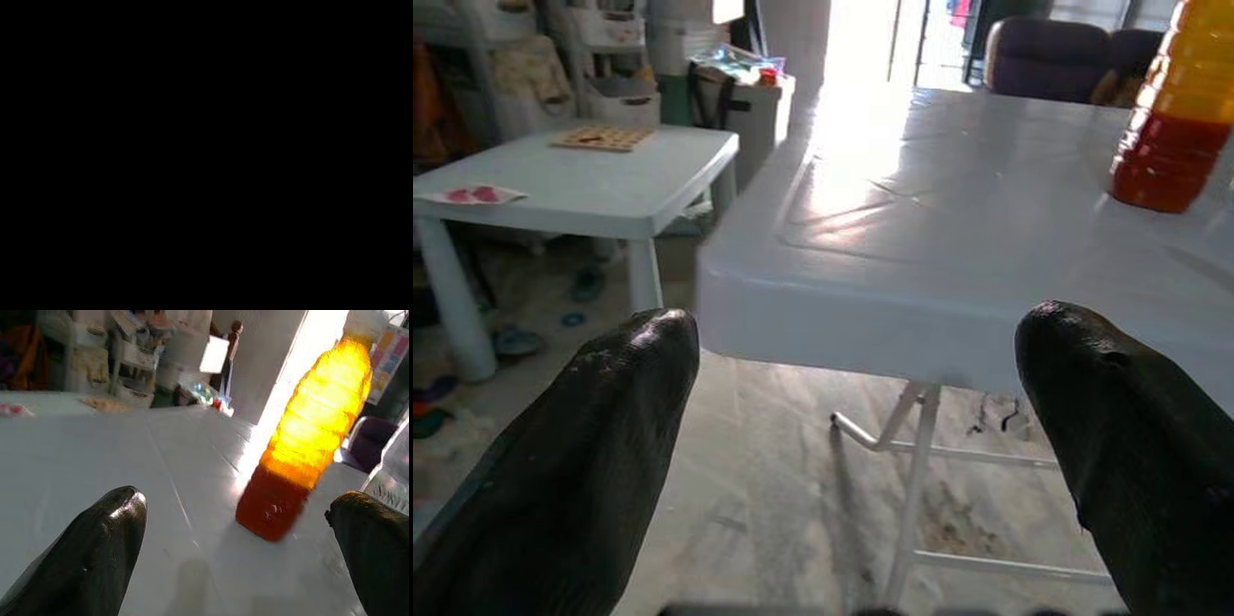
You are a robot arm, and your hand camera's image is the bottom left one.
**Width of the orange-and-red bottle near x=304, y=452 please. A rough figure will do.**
5 centimetres

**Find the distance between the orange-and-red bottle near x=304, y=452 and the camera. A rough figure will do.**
25 centimetres

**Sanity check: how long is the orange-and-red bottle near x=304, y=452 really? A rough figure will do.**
18 centimetres

